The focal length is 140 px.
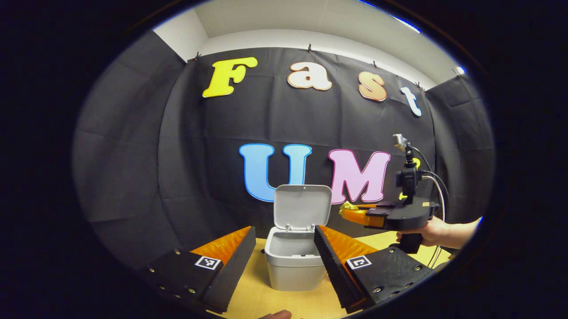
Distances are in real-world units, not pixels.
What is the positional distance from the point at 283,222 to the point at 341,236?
1.319ft

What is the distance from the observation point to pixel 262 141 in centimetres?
64.1

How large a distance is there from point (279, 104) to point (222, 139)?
1.104 ft

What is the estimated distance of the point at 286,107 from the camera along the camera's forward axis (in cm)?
63.5

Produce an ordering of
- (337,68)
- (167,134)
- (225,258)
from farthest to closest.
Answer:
(337,68) > (167,134) > (225,258)

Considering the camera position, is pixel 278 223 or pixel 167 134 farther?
pixel 167 134

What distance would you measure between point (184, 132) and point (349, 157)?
0.86m

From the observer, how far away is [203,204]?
0.68m

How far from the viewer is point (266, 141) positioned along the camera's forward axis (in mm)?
641

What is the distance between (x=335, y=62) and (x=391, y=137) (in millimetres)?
608

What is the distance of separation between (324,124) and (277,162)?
307 mm

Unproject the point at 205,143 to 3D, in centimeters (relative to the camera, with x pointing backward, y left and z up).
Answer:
(-64.0, 40.0, 10.9)

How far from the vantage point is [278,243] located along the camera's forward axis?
1.541 ft

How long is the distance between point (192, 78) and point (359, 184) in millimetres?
1167

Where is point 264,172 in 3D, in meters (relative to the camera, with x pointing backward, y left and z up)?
(-0.649, 0.088, -0.050)

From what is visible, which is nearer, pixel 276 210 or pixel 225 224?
pixel 276 210

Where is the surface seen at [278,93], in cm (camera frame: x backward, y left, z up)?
(-62.8, 2.6, 38.9)

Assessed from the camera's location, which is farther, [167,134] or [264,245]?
[264,245]

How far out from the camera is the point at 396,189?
621mm

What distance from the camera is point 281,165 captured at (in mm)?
651

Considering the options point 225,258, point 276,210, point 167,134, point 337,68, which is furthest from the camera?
point 337,68

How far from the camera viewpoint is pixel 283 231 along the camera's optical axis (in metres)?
0.46

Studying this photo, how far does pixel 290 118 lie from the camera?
2.096 feet
